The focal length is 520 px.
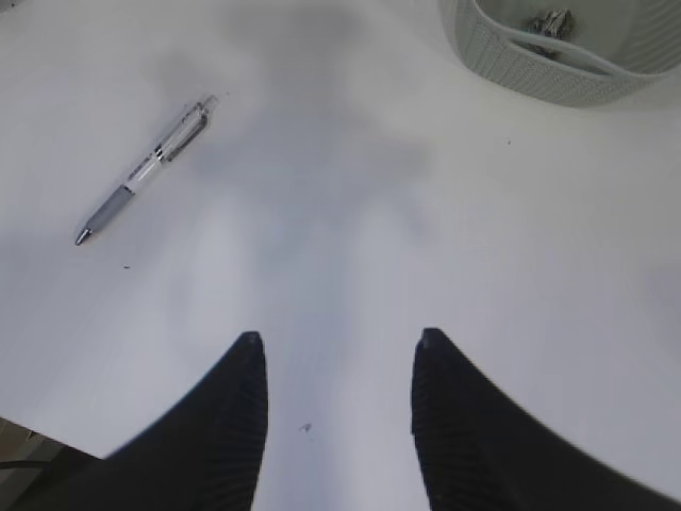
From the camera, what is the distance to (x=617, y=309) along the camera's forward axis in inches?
14.98

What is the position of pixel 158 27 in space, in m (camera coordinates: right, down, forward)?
(-0.147, -0.166, 0.420)

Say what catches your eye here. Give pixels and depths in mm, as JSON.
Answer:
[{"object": "basket", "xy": [532, 64], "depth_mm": 340}, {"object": "pen", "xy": [144, 171], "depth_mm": 394}]

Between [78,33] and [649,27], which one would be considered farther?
[78,33]

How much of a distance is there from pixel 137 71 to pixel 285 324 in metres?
0.230

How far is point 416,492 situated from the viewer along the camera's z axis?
365 mm

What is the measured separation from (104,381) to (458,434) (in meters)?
0.360

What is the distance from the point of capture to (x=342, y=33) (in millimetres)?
416

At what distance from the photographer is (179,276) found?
1.281 ft

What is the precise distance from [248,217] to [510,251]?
197mm

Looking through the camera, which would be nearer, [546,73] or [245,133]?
[546,73]

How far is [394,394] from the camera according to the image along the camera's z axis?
1.230 feet

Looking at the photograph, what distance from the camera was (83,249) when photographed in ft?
1.295

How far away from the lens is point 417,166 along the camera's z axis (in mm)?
399

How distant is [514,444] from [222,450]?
1.67 inches

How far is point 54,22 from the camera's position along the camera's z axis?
1.384 ft

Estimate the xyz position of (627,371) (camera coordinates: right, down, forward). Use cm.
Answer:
(20.2, 9.6, 37.4)

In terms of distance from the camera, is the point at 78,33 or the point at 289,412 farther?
the point at 78,33
